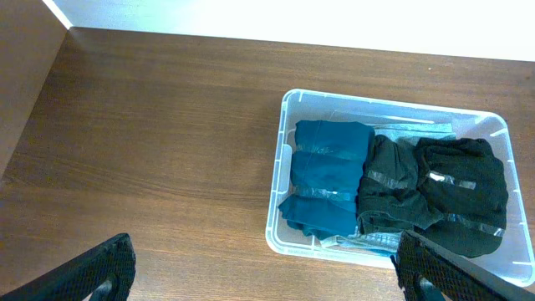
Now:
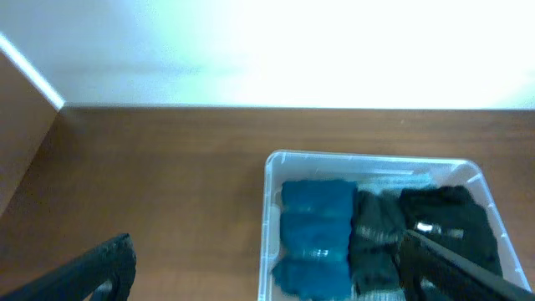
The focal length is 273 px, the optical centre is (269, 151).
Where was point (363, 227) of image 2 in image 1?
[375, 172]
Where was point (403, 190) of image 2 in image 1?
[421, 138]
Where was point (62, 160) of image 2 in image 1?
[74, 85]
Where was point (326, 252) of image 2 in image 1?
[335, 191]
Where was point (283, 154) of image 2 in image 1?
[301, 93]
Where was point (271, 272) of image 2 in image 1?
[279, 206]
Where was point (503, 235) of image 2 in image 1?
[516, 190]
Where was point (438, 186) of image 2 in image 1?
[458, 138]
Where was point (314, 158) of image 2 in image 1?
[333, 98]
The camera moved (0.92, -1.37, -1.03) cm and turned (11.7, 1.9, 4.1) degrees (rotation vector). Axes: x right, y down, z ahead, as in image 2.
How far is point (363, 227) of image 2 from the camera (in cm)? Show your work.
Same point in image 1: (375, 172)
Lens distortion: small
Corrected for the turn = (375, 172) rotated by (-11.7, -1.9, -4.1) degrees = (371, 221)
Parallax in x = 371 - 363 = 8 px, too small to triangulate
Depth by eye ~ 43.6 cm
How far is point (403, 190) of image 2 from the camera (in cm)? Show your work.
Same point in image 1: (421, 138)
Lens distortion: small
Corrected for the turn = (421, 138) rotated by (-11.7, -1.9, -4.1) degrees = (411, 183)
Parallax in x = 411 - 403 = 8 px, too small to triangulate
Depth by eye ~ 50.1 cm
